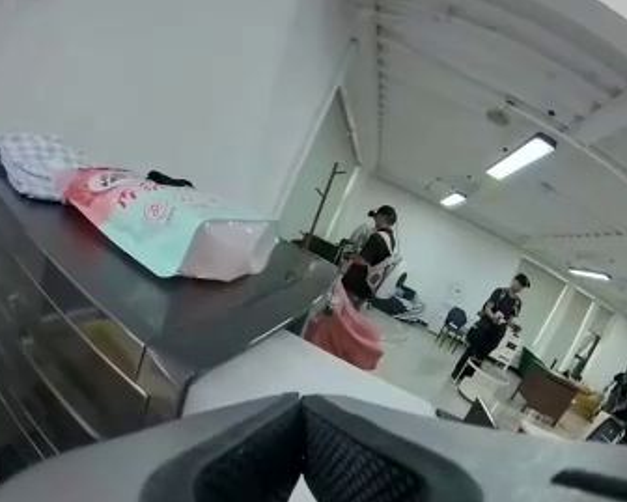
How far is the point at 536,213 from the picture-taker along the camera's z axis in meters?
3.81

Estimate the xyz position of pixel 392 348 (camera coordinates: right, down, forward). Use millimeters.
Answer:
(1140, 1381, 3825)

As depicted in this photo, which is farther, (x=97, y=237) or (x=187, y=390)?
(x=97, y=237)

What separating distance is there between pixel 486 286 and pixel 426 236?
145.7cm

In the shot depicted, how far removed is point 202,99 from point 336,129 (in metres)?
2.47

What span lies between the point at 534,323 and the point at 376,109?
488.6cm

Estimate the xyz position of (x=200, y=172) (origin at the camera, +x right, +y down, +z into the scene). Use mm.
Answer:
(-511, -361, 1203)

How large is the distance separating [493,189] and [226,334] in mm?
4849

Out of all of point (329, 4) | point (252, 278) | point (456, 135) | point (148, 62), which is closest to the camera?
point (252, 278)

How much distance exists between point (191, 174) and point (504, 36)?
214.8cm

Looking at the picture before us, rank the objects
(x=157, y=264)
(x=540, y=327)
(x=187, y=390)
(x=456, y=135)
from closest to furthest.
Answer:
(x=187, y=390), (x=157, y=264), (x=456, y=135), (x=540, y=327)

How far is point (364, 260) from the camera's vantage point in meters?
2.71

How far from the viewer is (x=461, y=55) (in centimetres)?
184.2

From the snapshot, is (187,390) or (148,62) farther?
(148,62)

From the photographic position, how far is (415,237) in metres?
5.02

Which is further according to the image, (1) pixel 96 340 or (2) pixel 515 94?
(2) pixel 515 94

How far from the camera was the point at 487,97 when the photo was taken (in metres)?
2.16

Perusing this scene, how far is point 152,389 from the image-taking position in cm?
14.2

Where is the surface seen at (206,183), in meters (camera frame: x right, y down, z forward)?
(-0.514, -0.327, 1.285)

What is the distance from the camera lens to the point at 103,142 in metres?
0.70

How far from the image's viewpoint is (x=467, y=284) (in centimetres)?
479.7

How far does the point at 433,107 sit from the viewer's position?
2786mm

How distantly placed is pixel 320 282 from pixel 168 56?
34.81 inches
